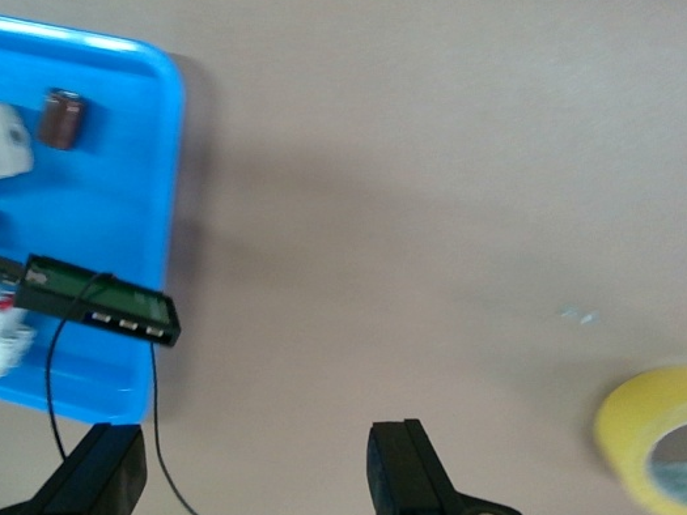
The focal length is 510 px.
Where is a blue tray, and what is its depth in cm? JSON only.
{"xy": [170, 107], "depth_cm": 37.1}
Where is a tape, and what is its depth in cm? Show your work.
Pixel: (637, 428)
Endpoints: (648, 371), (648, 510)
Apparent size = 510 - 371 = 139 px
Physical size ≈ 10.4 cm
Depth = focal length * physical size / apparent size = 510 * 10.4 / 139 = 38.2 cm
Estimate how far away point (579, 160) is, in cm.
36.7
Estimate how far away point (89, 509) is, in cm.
11.8
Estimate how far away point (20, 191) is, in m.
0.442
